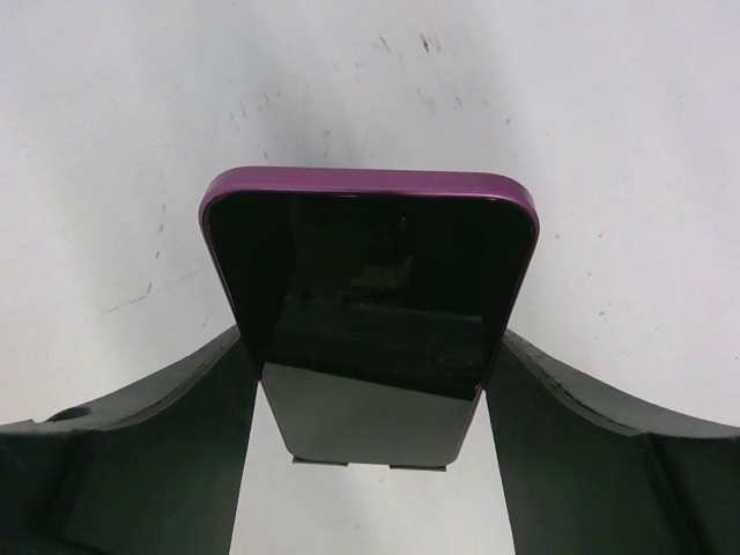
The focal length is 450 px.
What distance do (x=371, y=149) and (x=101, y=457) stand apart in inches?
8.34

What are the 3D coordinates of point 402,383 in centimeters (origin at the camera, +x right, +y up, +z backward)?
(0.8, -3.1, -13.9)

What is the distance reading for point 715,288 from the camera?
24.4cm

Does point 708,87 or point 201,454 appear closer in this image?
point 201,454

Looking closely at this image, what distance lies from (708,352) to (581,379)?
206 mm

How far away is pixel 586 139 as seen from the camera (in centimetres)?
24.3

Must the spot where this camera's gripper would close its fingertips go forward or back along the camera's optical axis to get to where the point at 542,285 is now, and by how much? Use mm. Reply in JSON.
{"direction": "forward", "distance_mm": 97}

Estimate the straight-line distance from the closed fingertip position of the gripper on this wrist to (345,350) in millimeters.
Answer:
23

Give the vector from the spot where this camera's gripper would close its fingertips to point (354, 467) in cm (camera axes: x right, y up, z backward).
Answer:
(-1.1, -8.9, -10.6)

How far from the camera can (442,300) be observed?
0.357 ft

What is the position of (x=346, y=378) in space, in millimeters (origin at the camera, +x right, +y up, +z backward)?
(-9, -30, -138)

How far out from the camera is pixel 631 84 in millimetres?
241

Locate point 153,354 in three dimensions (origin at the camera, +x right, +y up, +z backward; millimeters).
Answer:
(-126, -42, -256)

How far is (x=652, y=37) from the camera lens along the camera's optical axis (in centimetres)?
23.9

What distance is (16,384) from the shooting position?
25.9 centimetres

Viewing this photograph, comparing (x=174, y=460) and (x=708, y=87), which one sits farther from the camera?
(x=708, y=87)

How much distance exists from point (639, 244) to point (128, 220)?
283 mm

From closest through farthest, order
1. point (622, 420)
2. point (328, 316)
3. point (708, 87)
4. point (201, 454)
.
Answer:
1. point (622, 420)
2. point (201, 454)
3. point (328, 316)
4. point (708, 87)

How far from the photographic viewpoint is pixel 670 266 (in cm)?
24.4

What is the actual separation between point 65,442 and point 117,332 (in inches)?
9.02

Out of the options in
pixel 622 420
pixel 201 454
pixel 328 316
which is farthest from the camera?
pixel 328 316

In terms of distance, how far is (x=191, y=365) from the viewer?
0.340 feet

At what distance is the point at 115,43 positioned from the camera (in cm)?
24.8

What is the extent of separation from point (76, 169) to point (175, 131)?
6.1 cm

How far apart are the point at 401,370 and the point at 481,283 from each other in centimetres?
4.2

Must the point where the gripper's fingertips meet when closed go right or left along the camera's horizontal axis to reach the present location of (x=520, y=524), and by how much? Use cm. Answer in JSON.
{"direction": "right", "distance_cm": 3.7}

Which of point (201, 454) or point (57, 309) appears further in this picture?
point (57, 309)
